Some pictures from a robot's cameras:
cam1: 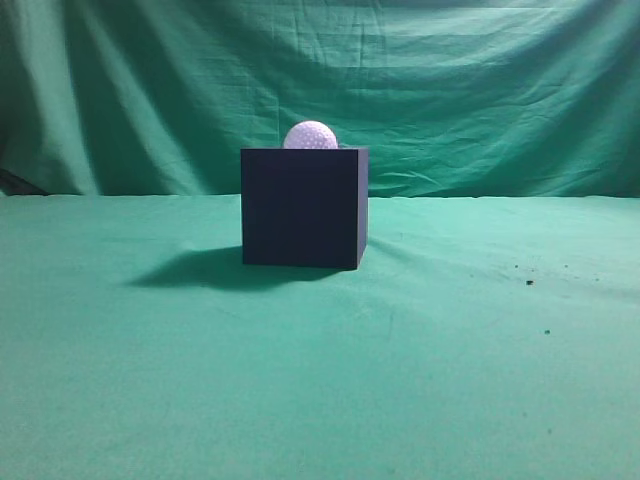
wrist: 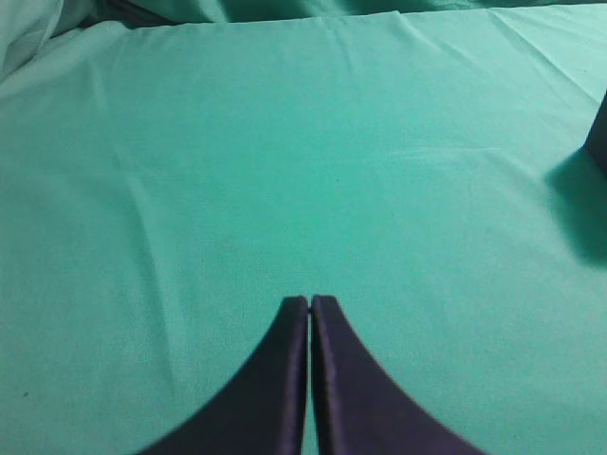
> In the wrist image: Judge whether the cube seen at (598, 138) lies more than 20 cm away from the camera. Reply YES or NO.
YES
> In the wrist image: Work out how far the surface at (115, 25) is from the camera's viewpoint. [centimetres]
approximately 59.0 cm
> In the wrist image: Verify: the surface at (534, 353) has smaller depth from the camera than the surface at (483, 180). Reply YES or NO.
YES
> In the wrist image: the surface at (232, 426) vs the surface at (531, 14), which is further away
the surface at (531, 14)
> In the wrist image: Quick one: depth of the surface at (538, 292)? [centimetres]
approximately 28.0 cm
